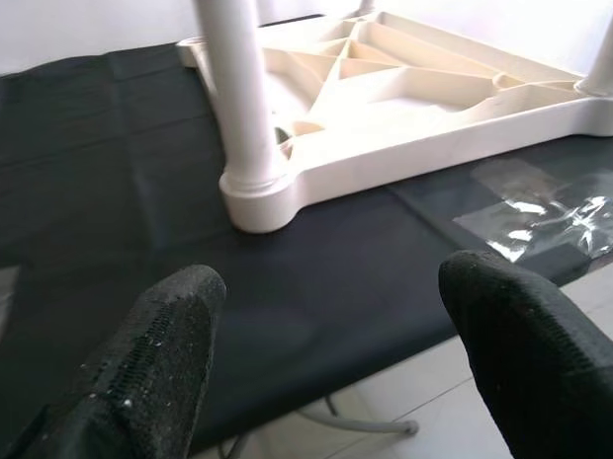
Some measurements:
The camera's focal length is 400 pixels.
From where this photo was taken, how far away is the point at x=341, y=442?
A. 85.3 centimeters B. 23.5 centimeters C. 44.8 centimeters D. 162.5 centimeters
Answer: A.
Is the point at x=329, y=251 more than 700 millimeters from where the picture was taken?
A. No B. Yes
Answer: A.
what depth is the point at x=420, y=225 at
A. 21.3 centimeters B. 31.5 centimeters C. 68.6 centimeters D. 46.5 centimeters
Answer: B.
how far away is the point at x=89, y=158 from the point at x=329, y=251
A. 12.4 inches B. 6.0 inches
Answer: A.
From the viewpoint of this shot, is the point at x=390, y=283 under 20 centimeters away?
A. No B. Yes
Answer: A.
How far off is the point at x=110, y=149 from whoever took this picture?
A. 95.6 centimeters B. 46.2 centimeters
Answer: B.
